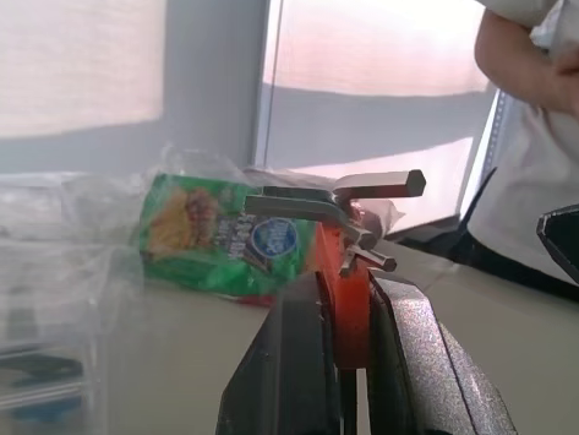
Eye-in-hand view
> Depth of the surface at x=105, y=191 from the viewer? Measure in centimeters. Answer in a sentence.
The surface at x=105, y=191 appears at a camera distance of 49.8 cm.
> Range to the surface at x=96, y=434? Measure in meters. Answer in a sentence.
From the viewpoint of this photo, the surface at x=96, y=434 is 0.291 m away.
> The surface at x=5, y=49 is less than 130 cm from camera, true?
yes
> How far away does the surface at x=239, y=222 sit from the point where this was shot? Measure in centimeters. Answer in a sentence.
In this image, the depth of the surface at x=239, y=222 is roughly 53.6 cm.
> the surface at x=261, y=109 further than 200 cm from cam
no
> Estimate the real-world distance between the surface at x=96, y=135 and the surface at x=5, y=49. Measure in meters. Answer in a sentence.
The direct distance between the surface at x=96, y=135 and the surface at x=5, y=49 works out to 0.181 m.
